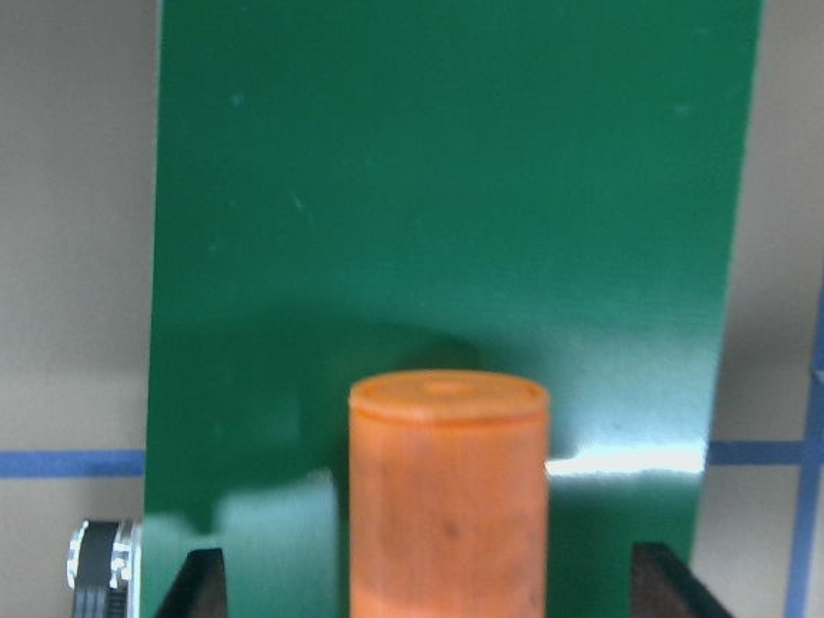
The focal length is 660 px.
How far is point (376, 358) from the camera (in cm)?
16.8
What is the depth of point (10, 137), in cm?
22.2
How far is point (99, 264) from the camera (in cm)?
22.9
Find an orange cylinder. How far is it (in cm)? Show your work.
Pixel: (447, 443)
Endpoints: (350, 516), (546, 516)
Apparent size = 546 - 350 = 196 px
Physical size ~ 4.5 cm
Depth = focal length * physical size / apparent size = 660 * 4.5 / 196 = 15.2 cm
